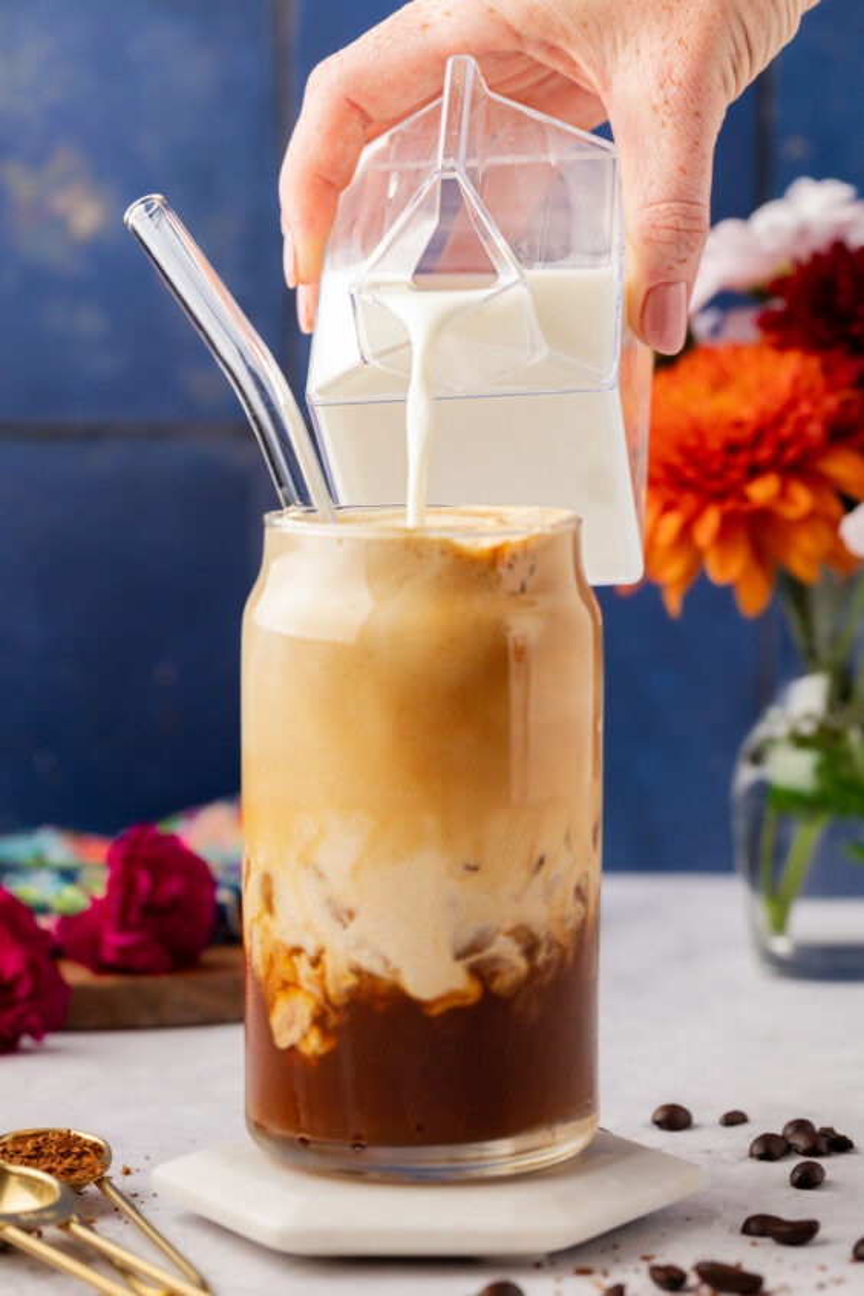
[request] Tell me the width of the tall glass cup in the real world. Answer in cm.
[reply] 6.8
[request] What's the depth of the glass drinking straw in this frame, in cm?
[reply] 52.9
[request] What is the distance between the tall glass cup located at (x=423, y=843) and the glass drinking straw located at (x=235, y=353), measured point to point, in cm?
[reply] 11.5
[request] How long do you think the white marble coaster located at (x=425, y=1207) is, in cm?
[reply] 10.5
